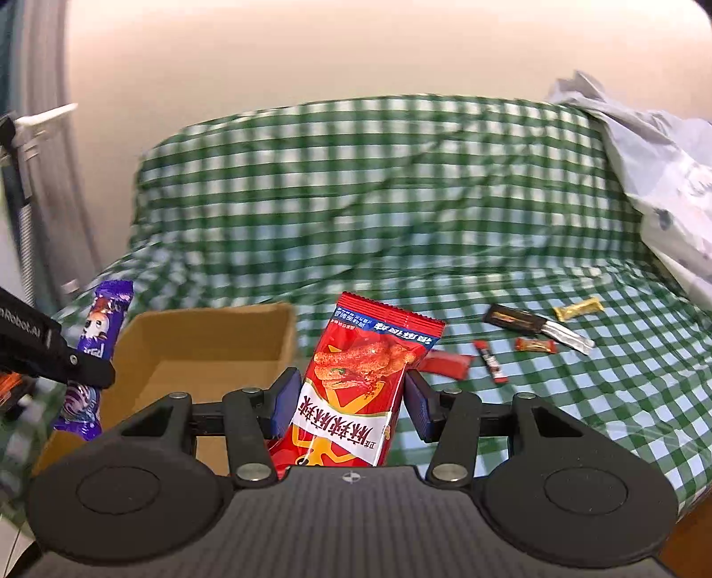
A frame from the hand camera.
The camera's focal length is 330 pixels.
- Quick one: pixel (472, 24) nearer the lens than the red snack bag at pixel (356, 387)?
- No.
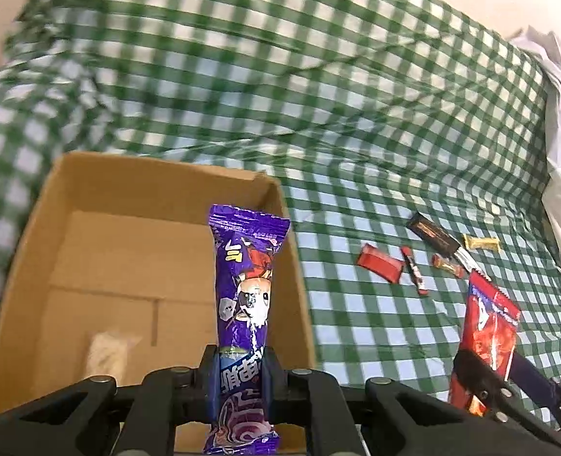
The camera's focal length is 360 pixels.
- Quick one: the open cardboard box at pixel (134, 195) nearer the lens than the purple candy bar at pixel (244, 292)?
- No.
